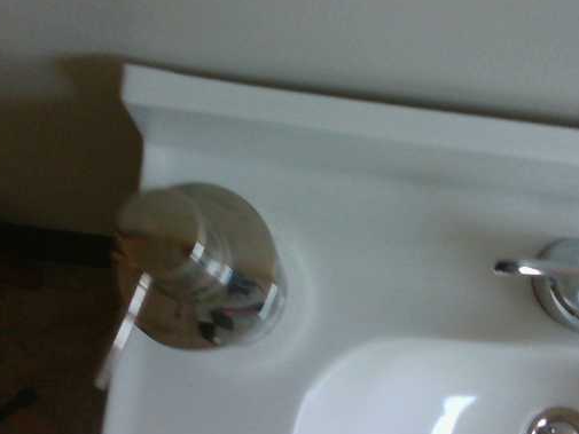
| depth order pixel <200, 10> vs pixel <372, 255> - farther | Pixel <372, 255> |
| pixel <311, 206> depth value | 41 cm |
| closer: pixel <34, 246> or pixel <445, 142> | Pixel <445, 142> |
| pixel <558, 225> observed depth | 41 cm |
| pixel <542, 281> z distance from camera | 40 cm |
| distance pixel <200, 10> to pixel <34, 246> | 100 cm |
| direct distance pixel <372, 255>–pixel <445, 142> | 9 cm |
